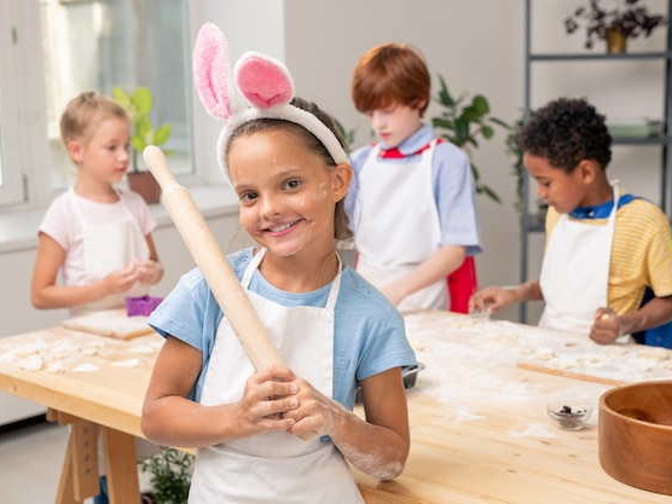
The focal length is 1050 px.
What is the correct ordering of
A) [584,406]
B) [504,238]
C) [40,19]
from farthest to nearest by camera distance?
1. [504,238]
2. [40,19]
3. [584,406]

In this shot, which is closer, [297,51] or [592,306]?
[592,306]

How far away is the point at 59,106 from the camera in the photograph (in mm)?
4515

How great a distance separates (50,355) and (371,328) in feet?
3.37

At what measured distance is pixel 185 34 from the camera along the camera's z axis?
4878 mm

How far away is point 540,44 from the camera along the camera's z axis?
6.05m

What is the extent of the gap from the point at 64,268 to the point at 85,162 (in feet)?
0.96

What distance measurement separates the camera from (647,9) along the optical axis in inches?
221

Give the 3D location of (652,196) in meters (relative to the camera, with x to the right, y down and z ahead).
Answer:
(1.76, -0.31, 5.82)

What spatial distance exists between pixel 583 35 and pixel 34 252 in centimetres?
346

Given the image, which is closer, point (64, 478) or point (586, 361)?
point (586, 361)

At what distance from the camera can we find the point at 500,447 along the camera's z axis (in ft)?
5.58

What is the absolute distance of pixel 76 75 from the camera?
15.0 feet

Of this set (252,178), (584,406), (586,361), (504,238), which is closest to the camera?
(252,178)

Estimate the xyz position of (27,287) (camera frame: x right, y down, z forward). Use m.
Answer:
(-1.15, 0.13, 3.90)

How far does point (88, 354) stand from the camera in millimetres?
2304

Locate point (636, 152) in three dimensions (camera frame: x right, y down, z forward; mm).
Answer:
(1675, -553, 5817)

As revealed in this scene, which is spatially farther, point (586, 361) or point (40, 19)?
point (40, 19)

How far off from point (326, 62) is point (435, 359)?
274 centimetres

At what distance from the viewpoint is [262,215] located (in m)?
1.44

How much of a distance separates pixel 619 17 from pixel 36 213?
10.2 feet

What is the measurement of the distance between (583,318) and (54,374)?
1.27m

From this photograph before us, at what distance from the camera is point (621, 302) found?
2.54 meters
